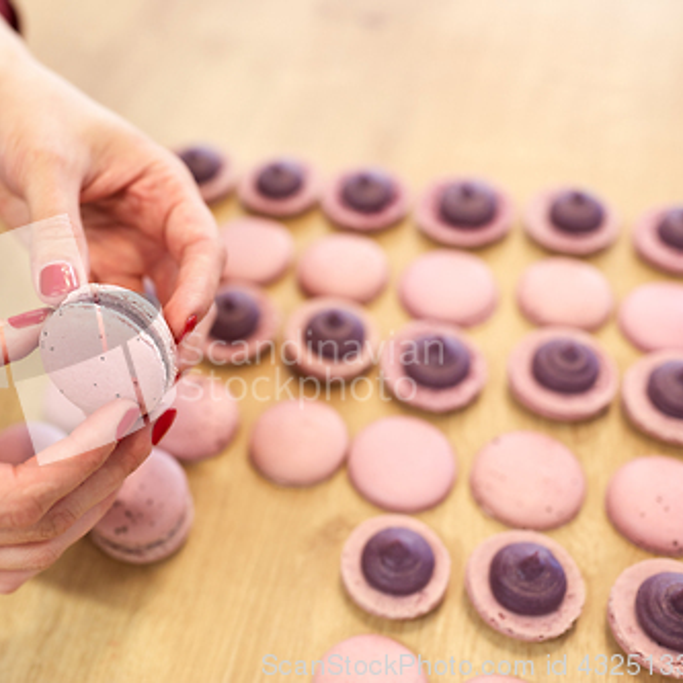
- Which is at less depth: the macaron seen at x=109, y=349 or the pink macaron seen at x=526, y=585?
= macaron
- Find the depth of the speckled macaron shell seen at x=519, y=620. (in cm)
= 39.6
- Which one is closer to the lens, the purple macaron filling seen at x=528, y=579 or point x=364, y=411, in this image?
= purple macaron filling seen at x=528, y=579
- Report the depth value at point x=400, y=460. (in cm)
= 43.9
